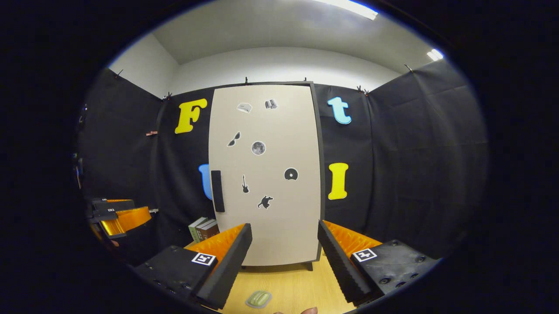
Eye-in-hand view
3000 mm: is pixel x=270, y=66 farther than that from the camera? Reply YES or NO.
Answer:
NO
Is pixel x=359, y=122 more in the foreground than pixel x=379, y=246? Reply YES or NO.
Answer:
NO
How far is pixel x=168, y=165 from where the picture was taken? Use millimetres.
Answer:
841 mm
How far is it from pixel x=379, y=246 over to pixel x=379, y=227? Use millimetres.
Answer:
1137 mm
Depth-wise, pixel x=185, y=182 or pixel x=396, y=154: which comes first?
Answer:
Pixel x=396, y=154
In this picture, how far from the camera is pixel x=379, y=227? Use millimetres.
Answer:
784 mm
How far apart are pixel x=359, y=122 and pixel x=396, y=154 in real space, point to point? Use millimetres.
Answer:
428 mm
